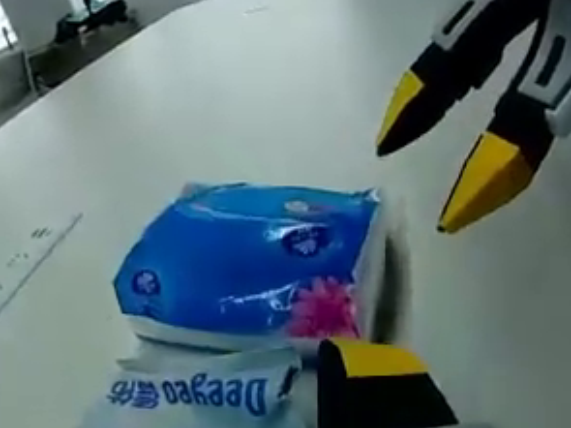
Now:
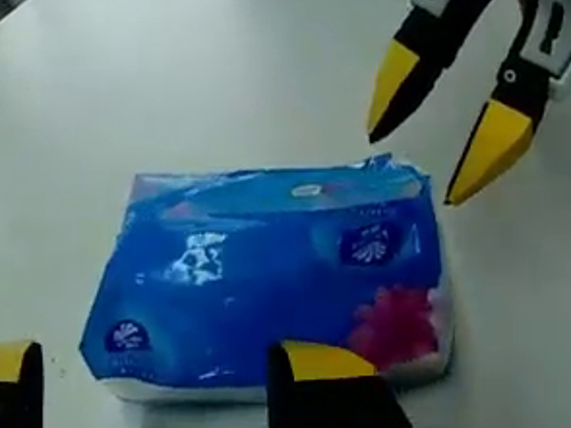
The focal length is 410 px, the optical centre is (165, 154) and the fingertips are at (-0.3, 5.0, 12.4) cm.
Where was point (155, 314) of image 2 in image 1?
[167, 271]
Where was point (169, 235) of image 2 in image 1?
[186, 220]
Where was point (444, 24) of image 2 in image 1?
[453, 57]
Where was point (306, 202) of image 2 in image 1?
[293, 214]
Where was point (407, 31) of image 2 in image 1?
[421, 64]
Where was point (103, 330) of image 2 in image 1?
[131, 274]
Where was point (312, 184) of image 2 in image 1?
[303, 201]
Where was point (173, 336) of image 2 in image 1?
[176, 288]
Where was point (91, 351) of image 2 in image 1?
[122, 288]
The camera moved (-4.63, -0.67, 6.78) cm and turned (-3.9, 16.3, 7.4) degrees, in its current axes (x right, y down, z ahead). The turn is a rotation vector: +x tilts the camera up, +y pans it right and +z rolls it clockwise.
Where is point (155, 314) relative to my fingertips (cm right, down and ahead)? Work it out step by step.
Same point in image 1: (167, 271)
Lens distortion: small
With the camera's turn undone = (167, 271) rotated by (3.9, -16.3, -7.4) degrees = (62, 251)
Shift in x = 62 - 155 = -93 px
Pixels from centre = 62 - 165 = -103 px
Depth = (focal length * move right - pixels from centre * move ahead) / shift = (410 * (-4.63) - (-103) * 6.78) / (-93) = (-1898.3 - (-698.34)) / (-93) = -1199.96 / (-93) = 12.9 cm
Right of the camera: about -0.3 cm
Down from the camera: about 5.3 cm
From the fingertips = (right, down, depth) - fingertips = (-0.3, 5.3, 12.9) - (-0.3, 5.0, 12.4) = (0.0, 0.3, 0.5) cm
Between the fingers? yes
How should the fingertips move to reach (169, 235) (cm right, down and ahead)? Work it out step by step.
Same point in image 1: (186, 220)
Lens distortion: small
With the camera's turn undone = (186, 220) rotated by (3.9, -16.3, -7.4) degrees = (75, 197)
Shift in x = 75 - 169 = -94 px
Pixels from centre = 75 - 165 = -90 px
Depth = (focal length * move right - pixels from centre * move ahead) / shift = (410 * (-4.63) - (-90) * 6.78) / (-94) = (-1898.3 - (-610.2)) / (-94) = -1288.1 / (-94) = 13.7 cm
Right of the camera = (x - centre x) * depth / focal length = (169 - 165) * 13.7 / 410 = 0.1 cm
Down from the camera = (y - centre y) * depth / focal length = (235 - 154) * 13.7 / 410 = 2.7 cm
From the fingertips = (right, down, depth) - fingertips = (0.1, 2.7, 13.7) - (-0.3, 5.0, 12.4) = (0.4, -2.3, 1.3) cm
Between the fingers? no
